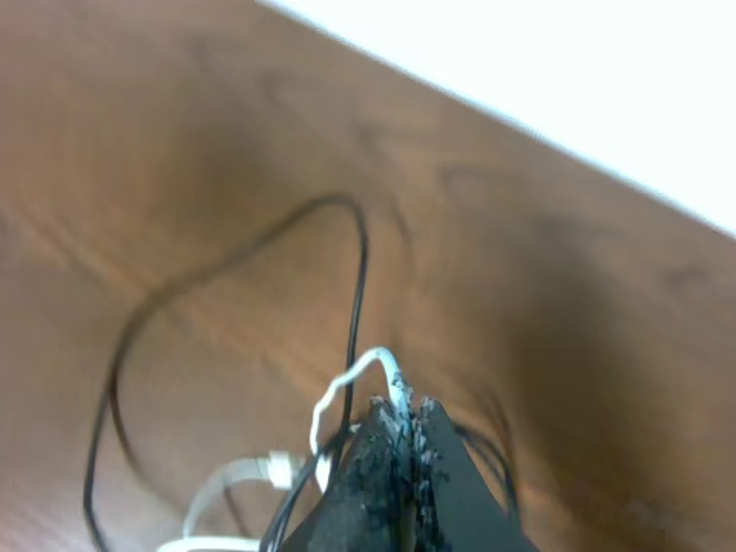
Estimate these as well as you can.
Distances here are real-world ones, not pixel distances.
The distance separating the spot at (227,131) and the spot at (707,135) is roughly 43.7 cm.
The depth of the spot at (281,207) minus the depth of the spot at (215,522) comes out to 10.5 cm.
The range from the camera to the spot at (707,135) is 42.3 cm.
distance from the spot at (618,83) to the spot at (456,98) is roughly 16.3 cm
Comparing how far the spot at (618,83) and the spot at (456,98) are from the camera, the farther is the spot at (456,98).
